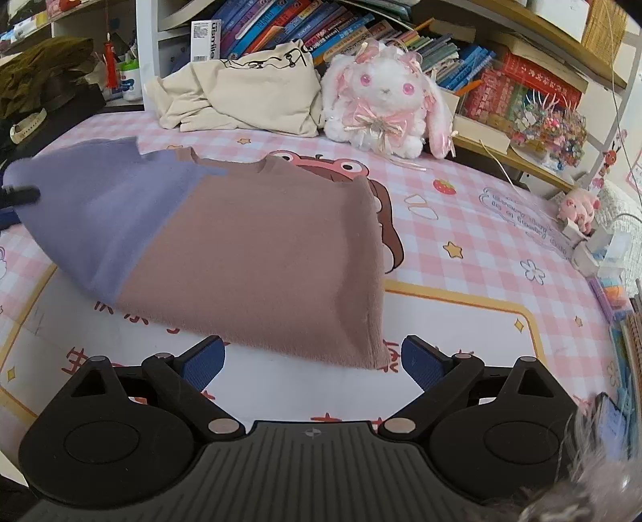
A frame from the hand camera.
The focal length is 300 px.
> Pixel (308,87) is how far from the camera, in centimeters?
42.2 cm
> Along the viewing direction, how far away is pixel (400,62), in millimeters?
328 mm
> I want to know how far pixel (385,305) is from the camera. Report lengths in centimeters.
24.6 cm
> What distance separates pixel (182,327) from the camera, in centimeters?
20.6 cm
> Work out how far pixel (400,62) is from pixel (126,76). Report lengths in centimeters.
58.3 cm
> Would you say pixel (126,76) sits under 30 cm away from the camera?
no
